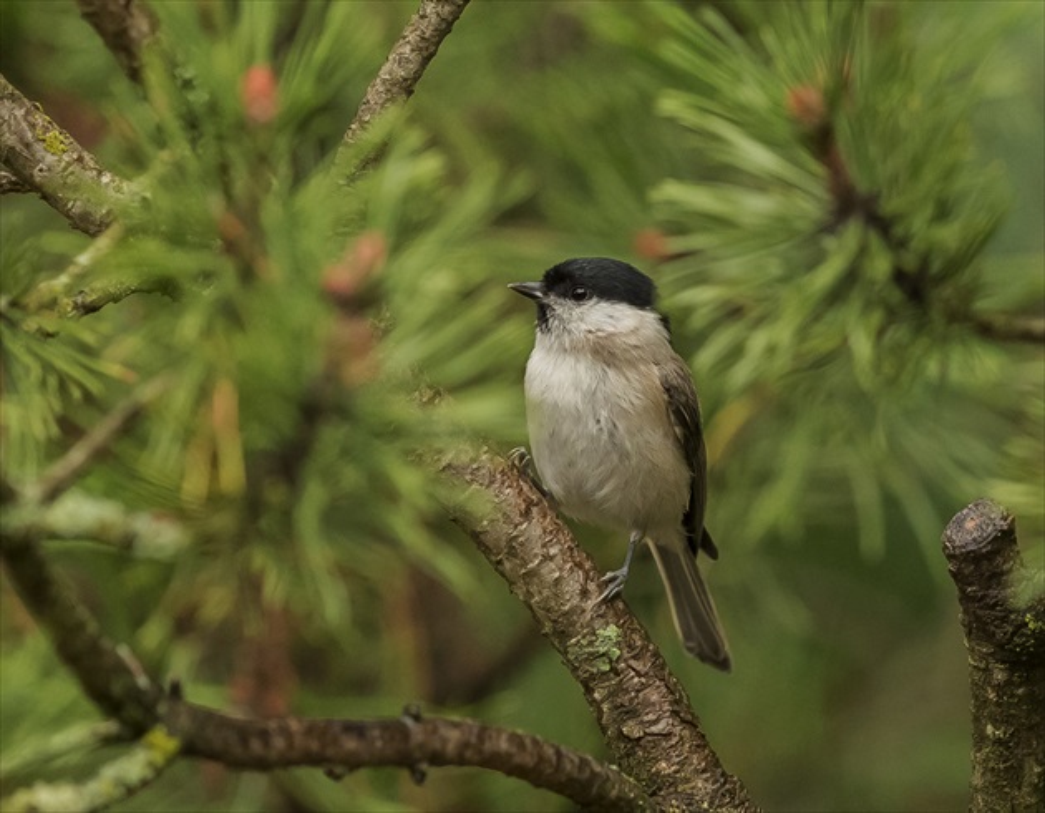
Okay, the spot at pixel column 432, row 380 versus the small bird near column 622, row 430: which one's closer to the camera?
[1] the spot at pixel column 432, row 380
[2] the small bird near column 622, row 430
[1]
Given 10 inches, is the spot at pixel column 704, row 453 nearer the camera than that?
[1] Yes
[2] No
[2]
Can you tell how far the spot at pixel column 261, row 674 is from the camera?
[1] 102.7 inches
[2] 32.3 inches
[3] 18.2 inches
[4] 57.6 inches
[3]
Tell me the distance between the camera and the spot at pixel column 619, row 168.
[1] 20.5 inches
[2] 11.2 inches
[1]
